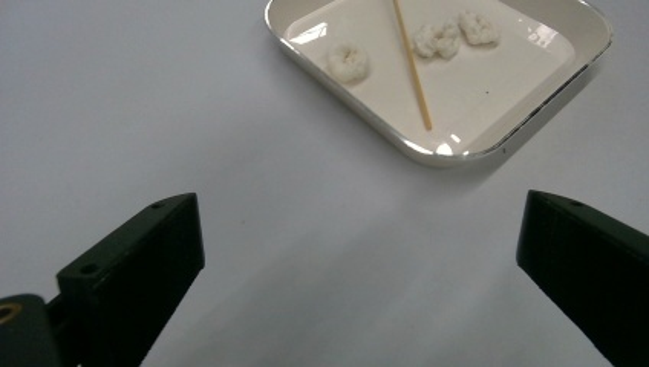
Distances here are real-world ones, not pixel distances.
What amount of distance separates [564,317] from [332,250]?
0.090 m

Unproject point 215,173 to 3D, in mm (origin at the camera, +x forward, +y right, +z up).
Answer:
(156, -52, 5)

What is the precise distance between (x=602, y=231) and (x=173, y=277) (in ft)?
0.295

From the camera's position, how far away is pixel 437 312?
12.5 centimetres

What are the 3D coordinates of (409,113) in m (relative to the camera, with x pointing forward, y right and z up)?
(0.171, 0.043, 0.036)

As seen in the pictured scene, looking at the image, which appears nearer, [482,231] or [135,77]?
[482,231]

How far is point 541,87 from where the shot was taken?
0.179m

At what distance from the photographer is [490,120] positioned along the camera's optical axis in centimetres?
16.8

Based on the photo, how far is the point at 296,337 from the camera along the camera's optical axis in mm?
121

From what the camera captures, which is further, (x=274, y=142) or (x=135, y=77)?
(x=135, y=77)

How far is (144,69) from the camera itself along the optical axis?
19.1 cm

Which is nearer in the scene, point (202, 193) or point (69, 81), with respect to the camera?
point (202, 193)

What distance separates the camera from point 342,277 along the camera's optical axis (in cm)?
13.2

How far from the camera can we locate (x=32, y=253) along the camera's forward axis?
0.137m

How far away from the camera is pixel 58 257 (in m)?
0.136

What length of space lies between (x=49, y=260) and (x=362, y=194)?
13.4 centimetres

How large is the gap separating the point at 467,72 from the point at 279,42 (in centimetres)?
10.5
